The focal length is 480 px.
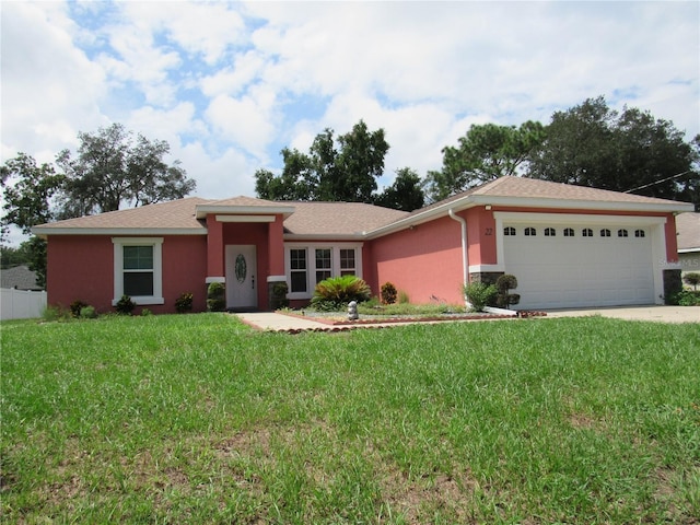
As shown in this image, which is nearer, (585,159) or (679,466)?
(679,466)

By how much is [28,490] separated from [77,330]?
23.6 ft

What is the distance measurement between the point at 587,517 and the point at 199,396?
285 centimetres

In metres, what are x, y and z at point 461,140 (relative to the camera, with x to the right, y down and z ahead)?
(8.78, -9.65, 38.03)

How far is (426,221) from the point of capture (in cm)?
1438

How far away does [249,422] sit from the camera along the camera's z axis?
131 inches

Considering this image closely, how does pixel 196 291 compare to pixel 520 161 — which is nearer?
pixel 196 291

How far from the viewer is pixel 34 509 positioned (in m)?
2.40

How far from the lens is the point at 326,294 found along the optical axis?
44.2 feet

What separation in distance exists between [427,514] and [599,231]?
43.1 ft

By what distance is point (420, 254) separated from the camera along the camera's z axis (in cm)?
1471

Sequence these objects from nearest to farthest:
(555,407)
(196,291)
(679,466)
(679,466) → (555,407) → (196,291)

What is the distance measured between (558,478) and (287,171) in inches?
1266

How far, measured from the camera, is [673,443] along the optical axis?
9.51ft

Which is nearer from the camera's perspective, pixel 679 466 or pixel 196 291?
pixel 679 466

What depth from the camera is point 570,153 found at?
1443 inches

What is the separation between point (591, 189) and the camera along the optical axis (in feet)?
50.9

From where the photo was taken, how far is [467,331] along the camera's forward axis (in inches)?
275

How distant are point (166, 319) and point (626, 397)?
9910 mm

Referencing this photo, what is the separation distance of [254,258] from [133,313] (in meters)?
4.35

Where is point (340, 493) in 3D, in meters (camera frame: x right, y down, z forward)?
(-0.05, 1.17, 2.42)

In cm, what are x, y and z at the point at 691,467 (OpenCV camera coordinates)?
(190, 114, 267)

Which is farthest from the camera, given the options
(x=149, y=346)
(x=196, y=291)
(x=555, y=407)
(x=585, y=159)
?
(x=585, y=159)
